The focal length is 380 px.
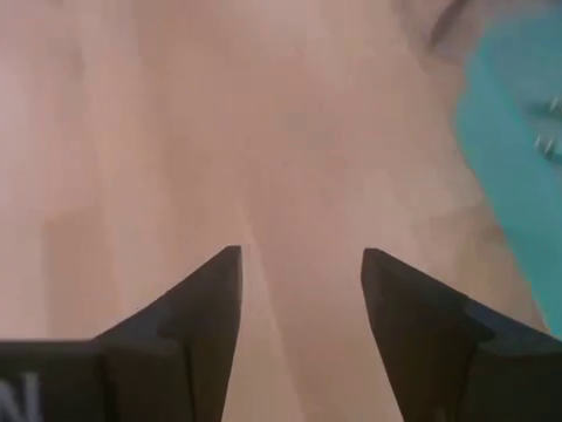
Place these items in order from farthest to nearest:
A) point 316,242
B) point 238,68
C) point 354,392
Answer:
point 238,68
point 316,242
point 354,392

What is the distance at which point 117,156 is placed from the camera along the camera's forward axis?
10.35 inches

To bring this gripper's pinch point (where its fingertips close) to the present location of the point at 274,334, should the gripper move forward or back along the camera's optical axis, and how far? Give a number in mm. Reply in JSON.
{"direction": "forward", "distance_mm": 111}

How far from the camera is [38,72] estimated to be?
29.1 centimetres

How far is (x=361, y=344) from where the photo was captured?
0.706 ft

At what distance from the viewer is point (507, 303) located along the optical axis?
0.215m

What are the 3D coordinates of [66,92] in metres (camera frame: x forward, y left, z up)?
(0.282, 0.165, 0.091)

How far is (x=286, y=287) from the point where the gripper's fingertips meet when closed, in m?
0.121

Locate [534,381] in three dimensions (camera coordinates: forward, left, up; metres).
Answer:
(0.045, -0.030, -0.020)

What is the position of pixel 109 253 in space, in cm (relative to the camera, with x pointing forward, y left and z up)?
(24.2, 11.2, -2.8)

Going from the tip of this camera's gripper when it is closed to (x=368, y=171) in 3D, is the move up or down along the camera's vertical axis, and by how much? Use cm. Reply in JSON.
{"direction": "up", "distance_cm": 4.4}

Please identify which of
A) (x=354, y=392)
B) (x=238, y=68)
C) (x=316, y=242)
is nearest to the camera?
(x=354, y=392)

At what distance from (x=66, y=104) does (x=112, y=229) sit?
110 millimetres

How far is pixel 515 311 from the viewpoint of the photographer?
21.4cm

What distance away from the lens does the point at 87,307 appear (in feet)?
0.766

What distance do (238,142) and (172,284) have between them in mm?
103

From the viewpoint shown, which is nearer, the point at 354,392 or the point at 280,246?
the point at 354,392

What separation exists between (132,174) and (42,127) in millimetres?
86

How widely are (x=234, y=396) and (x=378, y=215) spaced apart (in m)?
0.136

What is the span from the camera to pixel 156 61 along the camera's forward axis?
28.3 cm

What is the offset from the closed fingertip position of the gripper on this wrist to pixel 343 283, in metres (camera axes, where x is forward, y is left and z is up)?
(0.116, -0.030, -0.024)

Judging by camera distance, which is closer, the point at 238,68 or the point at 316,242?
the point at 316,242

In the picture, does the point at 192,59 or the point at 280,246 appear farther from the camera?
the point at 192,59

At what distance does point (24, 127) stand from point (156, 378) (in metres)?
0.300

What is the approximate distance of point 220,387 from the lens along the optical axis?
0.083 meters

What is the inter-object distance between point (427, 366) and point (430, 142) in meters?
0.202

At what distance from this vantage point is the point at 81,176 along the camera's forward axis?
261 mm
